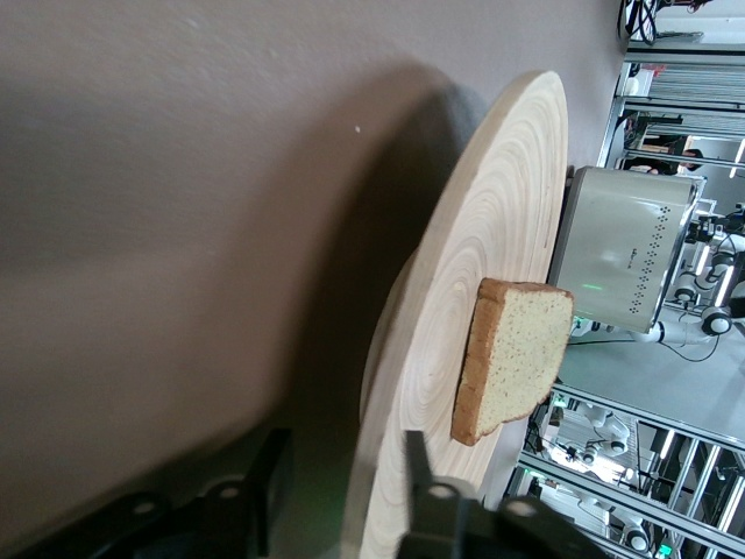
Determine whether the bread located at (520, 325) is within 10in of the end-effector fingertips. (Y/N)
Y

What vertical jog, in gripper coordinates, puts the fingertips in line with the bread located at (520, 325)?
0.9in up

